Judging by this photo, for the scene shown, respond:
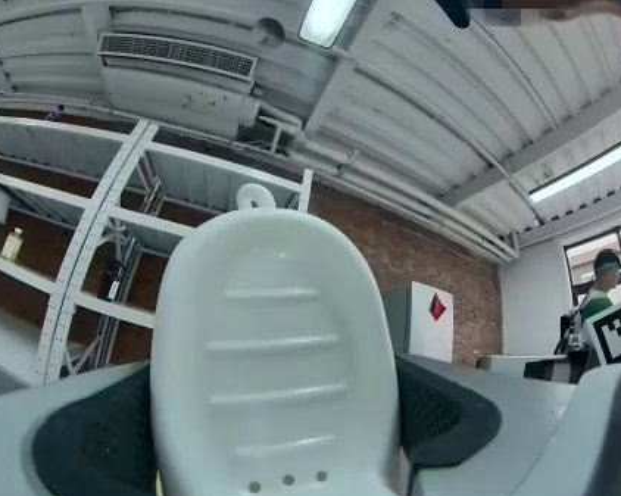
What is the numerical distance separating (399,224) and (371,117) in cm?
116.6

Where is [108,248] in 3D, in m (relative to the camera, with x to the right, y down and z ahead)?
(-1.404, -0.005, 1.172)

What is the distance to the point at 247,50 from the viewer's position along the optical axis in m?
1.258

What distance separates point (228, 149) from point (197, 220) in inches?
28.58

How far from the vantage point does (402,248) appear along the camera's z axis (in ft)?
7.609

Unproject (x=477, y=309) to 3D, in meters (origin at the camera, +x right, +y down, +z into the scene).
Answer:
(2.273, 0.809, 2.654)

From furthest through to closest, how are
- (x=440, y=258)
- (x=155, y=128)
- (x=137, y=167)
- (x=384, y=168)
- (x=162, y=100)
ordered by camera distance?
(x=440, y=258) → (x=384, y=168) → (x=162, y=100) → (x=137, y=167) → (x=155, y=128)

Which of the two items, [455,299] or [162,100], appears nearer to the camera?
[162,100]

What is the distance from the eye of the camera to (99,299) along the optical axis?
63.8 cm

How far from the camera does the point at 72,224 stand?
1006mm

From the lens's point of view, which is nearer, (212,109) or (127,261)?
(127,261)

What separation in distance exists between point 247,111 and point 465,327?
325.4cm

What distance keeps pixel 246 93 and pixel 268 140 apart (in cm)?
47.9

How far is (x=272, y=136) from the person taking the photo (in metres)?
1.733

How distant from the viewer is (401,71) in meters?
1.321

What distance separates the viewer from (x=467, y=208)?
2.619 metres

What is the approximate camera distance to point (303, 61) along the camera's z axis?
134.2 centimetres

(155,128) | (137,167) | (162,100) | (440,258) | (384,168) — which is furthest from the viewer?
(440,258)

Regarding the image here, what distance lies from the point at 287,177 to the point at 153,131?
1.204 metres

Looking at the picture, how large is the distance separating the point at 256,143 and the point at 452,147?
1.812m

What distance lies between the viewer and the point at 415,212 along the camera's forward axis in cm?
231.9

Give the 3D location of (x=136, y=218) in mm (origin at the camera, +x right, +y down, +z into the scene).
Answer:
(-754, -134, 785)
